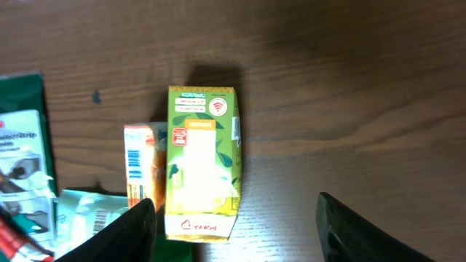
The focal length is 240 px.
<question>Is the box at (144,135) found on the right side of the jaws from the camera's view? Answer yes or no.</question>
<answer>no</answer>
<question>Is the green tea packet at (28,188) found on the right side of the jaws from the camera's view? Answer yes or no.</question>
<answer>no</answer>
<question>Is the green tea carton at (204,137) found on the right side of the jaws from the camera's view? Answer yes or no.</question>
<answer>no</answer>
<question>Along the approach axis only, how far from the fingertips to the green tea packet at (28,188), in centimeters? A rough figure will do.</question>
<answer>13</answer>
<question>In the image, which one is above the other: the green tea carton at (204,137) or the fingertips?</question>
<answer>the green tea carton at (204,137)</answer>
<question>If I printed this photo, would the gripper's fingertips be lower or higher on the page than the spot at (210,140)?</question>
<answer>lower</answer>
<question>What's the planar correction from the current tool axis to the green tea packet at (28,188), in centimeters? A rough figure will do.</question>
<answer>22 to the left / 9 down</answer>
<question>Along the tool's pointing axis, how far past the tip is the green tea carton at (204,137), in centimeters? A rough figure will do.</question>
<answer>10</answer>
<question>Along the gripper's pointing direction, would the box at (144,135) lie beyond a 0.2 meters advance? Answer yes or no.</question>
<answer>no</answer>
